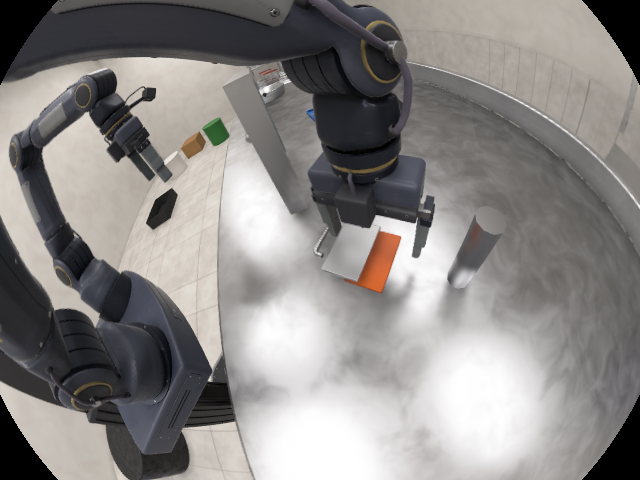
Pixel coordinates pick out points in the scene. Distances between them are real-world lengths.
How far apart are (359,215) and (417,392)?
0.730ft

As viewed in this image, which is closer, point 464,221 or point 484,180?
point 464,221

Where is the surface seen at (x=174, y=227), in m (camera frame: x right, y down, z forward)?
(-1.784, -0.153, 2.206)

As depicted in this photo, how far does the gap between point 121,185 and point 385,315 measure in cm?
456.9

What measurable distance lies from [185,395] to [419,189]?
0.46m

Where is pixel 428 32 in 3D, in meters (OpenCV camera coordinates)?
(1.911, -3.654, 2.134)

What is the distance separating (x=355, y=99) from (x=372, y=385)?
29.1 cm

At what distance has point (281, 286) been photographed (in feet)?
1.10

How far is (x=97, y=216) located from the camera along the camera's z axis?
1.99 meters

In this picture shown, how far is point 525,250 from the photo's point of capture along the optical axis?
23.9 centimetres

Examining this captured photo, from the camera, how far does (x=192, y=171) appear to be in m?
3.06

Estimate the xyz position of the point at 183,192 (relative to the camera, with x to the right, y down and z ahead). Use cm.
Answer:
(-203.2, -70.7, 268.9)

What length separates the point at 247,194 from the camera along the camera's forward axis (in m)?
0.51

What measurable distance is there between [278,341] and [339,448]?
17.6 centimetres

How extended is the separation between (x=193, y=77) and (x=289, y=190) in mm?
5201

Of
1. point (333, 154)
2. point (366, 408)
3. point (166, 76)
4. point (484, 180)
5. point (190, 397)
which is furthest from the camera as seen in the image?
point (166, 76)

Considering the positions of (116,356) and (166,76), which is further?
(166,76)

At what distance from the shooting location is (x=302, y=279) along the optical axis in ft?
1.09

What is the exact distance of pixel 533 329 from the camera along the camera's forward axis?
0.17 metres

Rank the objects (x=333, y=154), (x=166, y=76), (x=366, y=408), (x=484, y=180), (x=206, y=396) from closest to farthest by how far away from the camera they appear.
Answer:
(x=333, y=154), (x=366, y=408), (x=484, y=180), (x=206, y=396), (x=166, y=76)

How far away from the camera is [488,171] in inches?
13.78

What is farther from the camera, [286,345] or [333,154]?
[286,345]

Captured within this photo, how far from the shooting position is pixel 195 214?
86.51 inches
